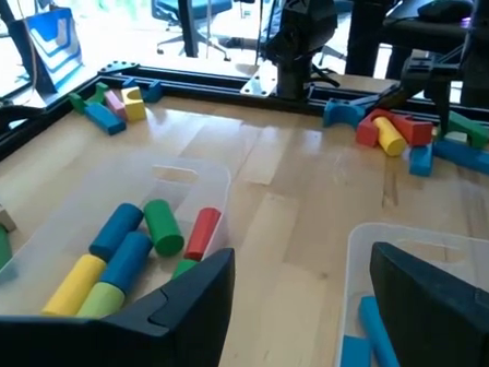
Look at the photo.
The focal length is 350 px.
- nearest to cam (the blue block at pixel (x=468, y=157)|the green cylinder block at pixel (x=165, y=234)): The green cylinder block
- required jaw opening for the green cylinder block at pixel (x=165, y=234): 3 centimetres
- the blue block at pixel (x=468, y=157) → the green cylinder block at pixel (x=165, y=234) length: 41 centimetres
